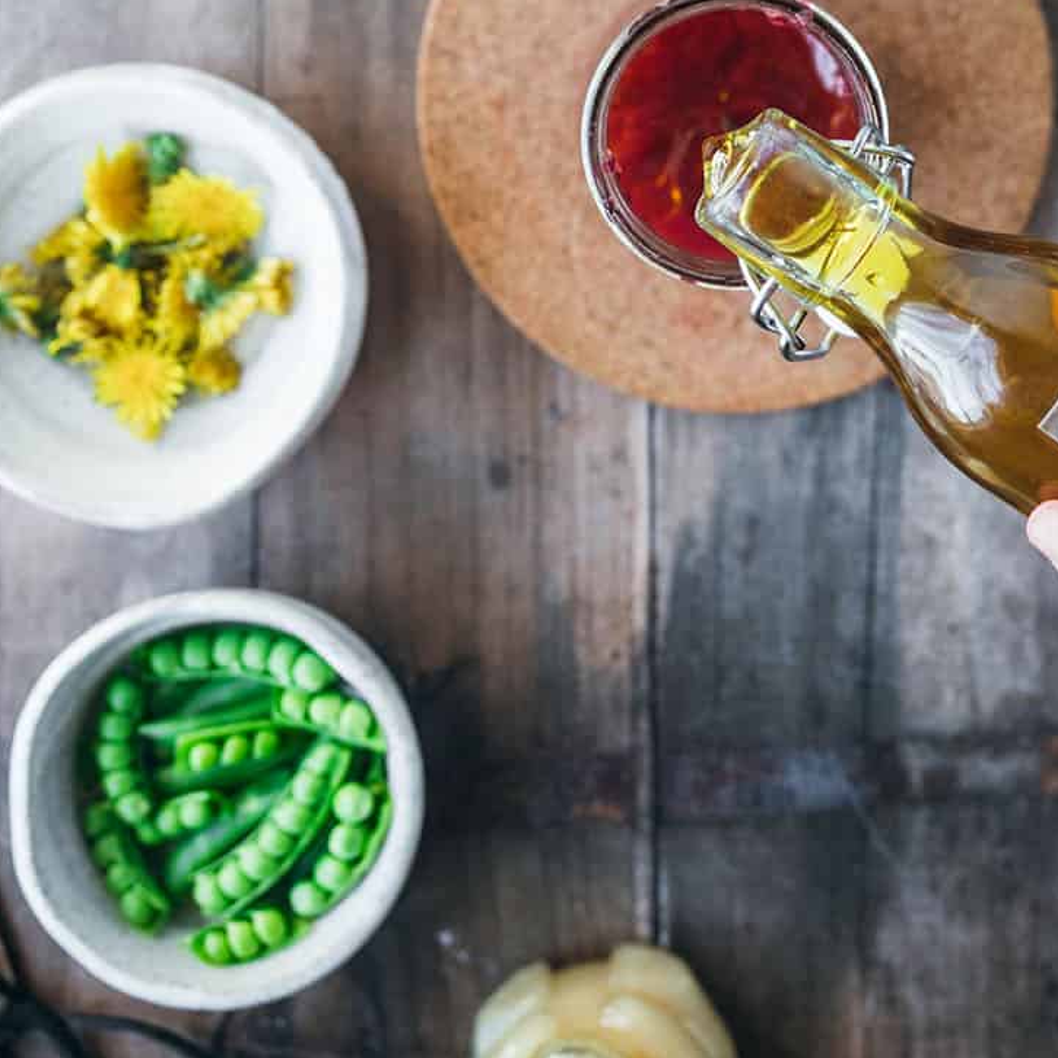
Distance (the bowl of snap peas at (216, 796), the glass olive oil bottle at (1047, 362)) ... 0.30 metres
the bowl of snap peas at (216, 796) width ... 0.12 metres
depth of the bowl of snap peas at (216, 796) ... 0.68 metres
